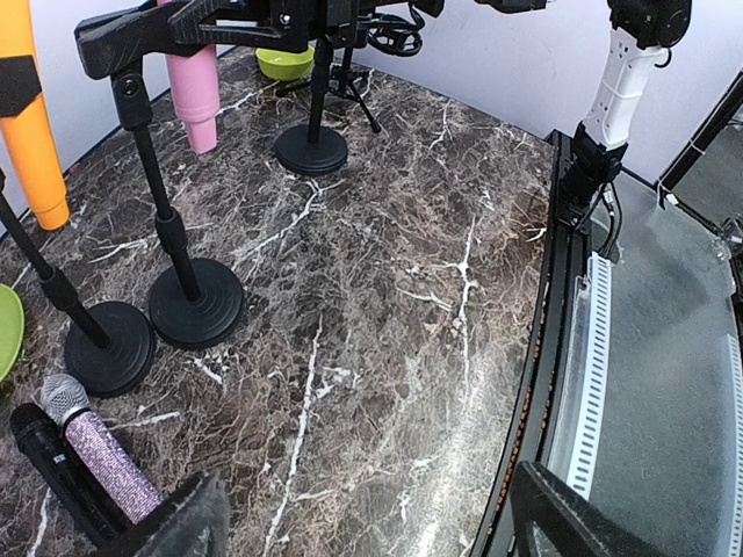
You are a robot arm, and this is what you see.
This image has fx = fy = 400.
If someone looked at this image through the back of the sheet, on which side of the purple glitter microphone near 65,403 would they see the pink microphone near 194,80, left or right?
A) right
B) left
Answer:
B) left
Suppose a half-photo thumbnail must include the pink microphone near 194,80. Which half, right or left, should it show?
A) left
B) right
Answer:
A) left
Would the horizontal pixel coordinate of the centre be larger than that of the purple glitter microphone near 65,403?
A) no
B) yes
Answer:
B) yes
